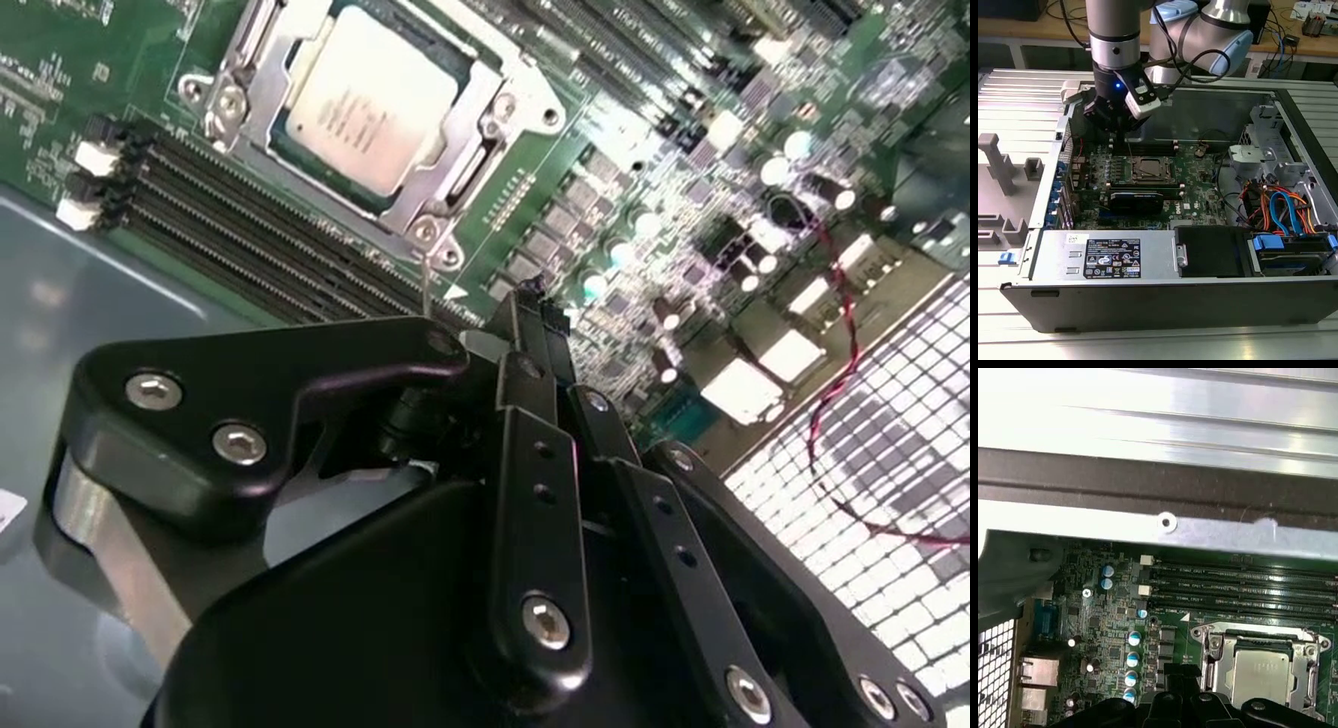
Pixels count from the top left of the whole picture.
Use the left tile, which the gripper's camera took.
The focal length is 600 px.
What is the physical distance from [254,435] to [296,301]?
0.149m

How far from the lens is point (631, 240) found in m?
0.202

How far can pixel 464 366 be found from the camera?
111mm

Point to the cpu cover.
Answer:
(468, 145)

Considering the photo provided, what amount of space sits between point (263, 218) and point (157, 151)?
0.120ft

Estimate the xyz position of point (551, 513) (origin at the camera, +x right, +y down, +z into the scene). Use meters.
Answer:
(0.009, 0.020, 0.080)

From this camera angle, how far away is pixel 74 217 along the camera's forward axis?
0.603 ft

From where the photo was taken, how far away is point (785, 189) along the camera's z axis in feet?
0.635

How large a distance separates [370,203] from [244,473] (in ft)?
0.465

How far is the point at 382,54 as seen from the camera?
6.67 inches

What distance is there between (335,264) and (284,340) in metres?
0.121

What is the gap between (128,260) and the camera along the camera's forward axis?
20.5 centimetres

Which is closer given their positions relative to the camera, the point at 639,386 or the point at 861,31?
the point at 861,31

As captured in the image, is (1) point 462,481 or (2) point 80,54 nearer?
(1) point 462,481

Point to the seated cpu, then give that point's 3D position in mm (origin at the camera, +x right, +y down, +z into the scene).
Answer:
(364, 100), at (-35, -77, 176)

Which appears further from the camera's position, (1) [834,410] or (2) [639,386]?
(2) [639,386]

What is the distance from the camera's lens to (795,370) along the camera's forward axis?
19.4 cm

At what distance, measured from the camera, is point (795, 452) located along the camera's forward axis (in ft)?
0.612

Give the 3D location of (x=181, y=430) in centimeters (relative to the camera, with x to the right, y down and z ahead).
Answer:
(-3.5, 0.8, 6.9)
